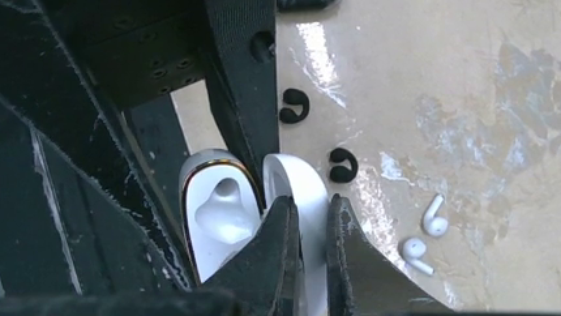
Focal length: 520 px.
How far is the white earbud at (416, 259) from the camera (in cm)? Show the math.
Real size ≈ 2.5 cm
Endpoints: (410, 240), (420, 271)
Apparent size = sqrt((420 - 410)^2 + (271 - 240)^2) = 33 px
Depth = focal length * real size / apparent size = 520 * 2.5 / 33 = 39.4 cm
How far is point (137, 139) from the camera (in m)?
0.386
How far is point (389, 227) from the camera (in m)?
0.390
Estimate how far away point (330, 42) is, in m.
0.407
